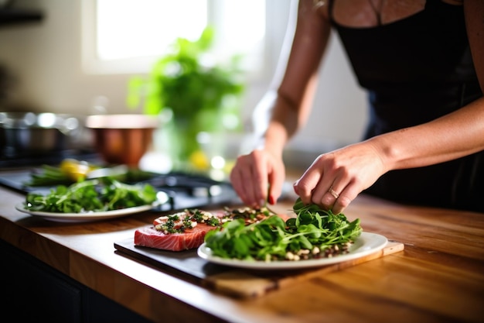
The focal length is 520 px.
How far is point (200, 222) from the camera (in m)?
0.908
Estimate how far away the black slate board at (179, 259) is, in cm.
82.2
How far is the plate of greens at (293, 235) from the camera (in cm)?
78.8
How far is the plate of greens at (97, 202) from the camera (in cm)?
114.6
